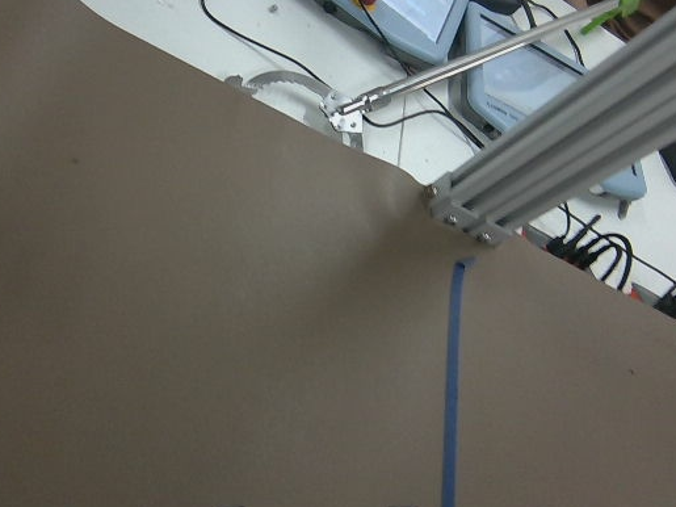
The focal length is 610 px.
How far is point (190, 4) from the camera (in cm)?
57.5
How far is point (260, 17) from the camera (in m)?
0.609
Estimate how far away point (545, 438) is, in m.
0.426
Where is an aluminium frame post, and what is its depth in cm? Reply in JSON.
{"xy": [562, 146], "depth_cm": 39.1}
